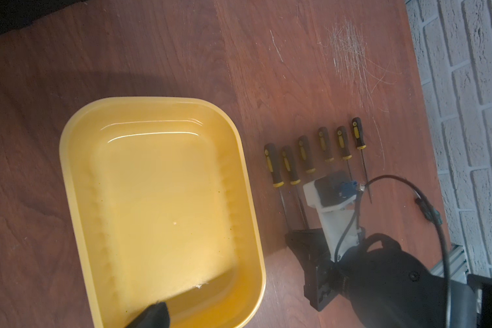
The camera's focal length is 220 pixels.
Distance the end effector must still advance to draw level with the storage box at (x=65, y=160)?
~10.9 cm.
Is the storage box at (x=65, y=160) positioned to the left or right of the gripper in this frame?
Left.
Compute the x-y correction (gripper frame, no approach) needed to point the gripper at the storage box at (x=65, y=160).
17.3 cm left; 2.2 cm up.
